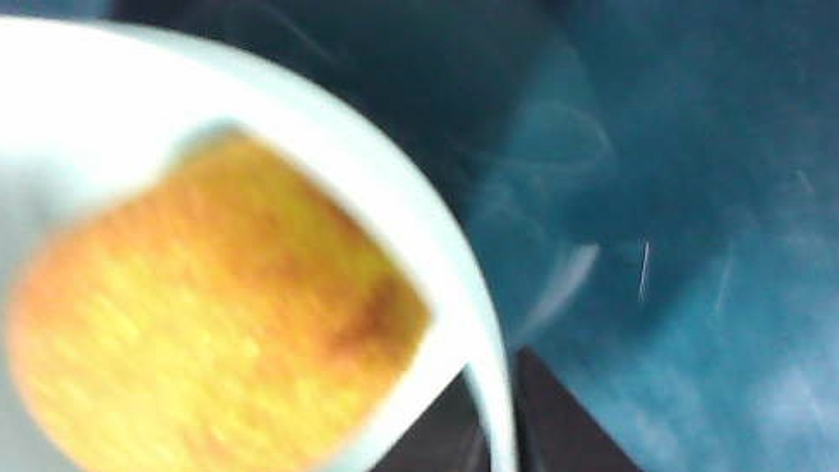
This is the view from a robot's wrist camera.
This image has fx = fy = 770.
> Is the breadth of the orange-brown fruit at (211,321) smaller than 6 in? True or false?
true
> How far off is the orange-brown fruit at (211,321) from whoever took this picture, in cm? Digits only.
10.9
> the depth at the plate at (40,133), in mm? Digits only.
129
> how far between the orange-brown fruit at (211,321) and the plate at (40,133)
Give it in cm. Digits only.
5.0
